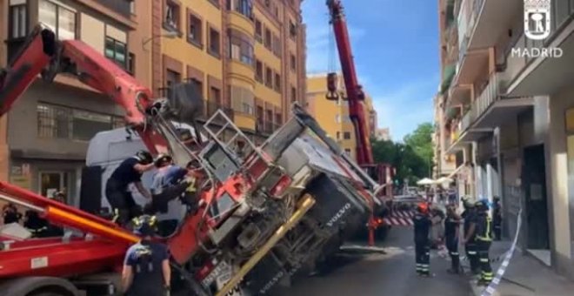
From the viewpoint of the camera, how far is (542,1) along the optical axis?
10656 mm

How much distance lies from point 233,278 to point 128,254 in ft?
6.24

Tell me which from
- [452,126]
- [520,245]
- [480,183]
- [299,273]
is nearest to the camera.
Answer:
[299,273]

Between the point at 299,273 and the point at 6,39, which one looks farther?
the point at 6,39

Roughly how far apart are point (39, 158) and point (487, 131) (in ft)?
49.8

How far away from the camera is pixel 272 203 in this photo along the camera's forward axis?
7316 mm

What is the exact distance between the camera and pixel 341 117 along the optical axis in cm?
7988

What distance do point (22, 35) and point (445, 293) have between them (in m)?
13.0

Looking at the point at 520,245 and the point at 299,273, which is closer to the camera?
the point at 299,273

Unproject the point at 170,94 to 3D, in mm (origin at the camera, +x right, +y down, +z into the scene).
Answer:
(-1719, -786, 8633)

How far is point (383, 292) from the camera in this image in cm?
1021

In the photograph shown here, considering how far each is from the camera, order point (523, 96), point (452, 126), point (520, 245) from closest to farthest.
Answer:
point (523, 96) → point (520, 245) → point (452, 126)

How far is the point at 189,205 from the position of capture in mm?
7156

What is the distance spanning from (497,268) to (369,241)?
207 inches

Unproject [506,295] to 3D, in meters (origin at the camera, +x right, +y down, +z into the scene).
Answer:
(3.47, 2.33, 9.29)

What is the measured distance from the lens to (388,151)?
64938mm

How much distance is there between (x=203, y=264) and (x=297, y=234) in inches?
58.0

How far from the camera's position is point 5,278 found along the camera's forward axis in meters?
5.36

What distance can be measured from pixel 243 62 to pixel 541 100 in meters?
20.1

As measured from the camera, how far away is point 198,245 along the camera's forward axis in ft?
23.3

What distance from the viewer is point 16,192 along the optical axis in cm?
583

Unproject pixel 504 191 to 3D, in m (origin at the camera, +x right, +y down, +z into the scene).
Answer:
(7.22, 1.45, 19.45)
